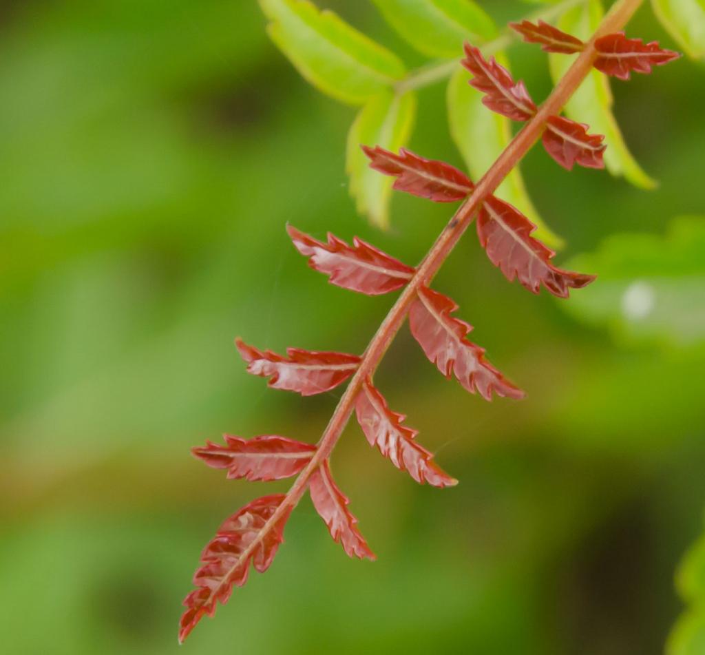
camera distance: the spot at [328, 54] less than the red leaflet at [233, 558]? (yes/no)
no
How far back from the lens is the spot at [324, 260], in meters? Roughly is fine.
0.16 m
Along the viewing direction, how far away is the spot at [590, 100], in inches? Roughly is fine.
8 in
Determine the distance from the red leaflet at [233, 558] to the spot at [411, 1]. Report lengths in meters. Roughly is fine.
0.10 m
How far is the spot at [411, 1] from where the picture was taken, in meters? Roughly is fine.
0.21 m
